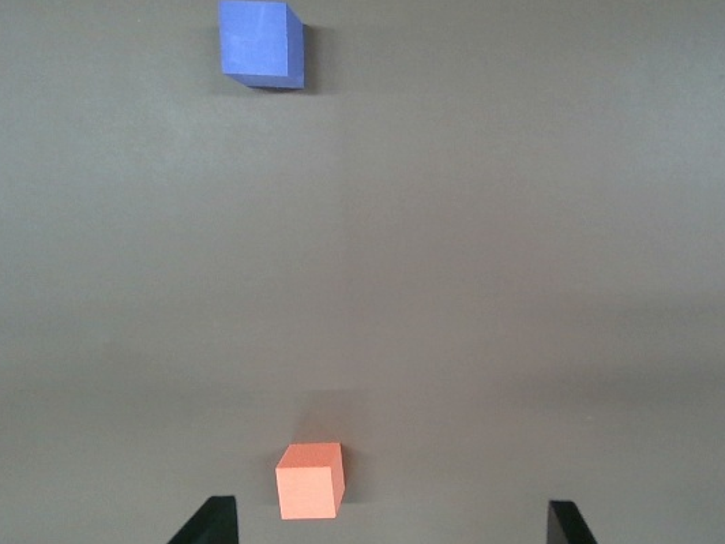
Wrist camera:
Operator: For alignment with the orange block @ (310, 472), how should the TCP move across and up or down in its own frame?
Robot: Left by 118 millimetres; down by 152 millimetres.
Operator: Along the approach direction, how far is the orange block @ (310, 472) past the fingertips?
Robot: About 389 millimetres.
